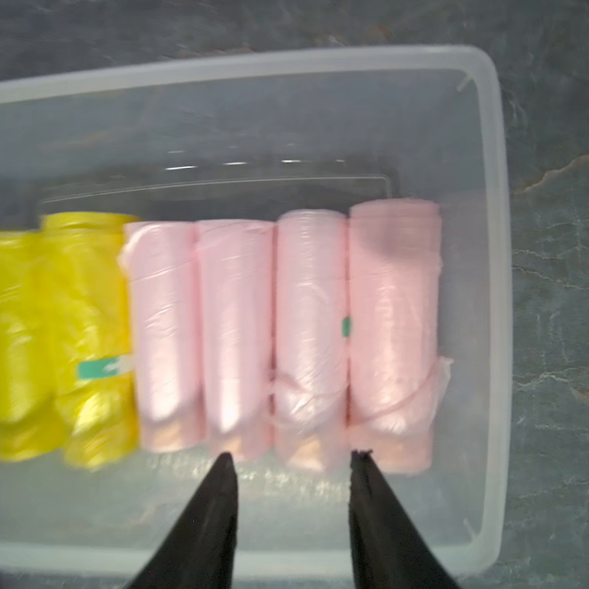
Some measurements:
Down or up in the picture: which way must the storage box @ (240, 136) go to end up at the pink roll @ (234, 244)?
Down
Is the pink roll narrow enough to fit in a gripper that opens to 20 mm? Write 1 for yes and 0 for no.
0
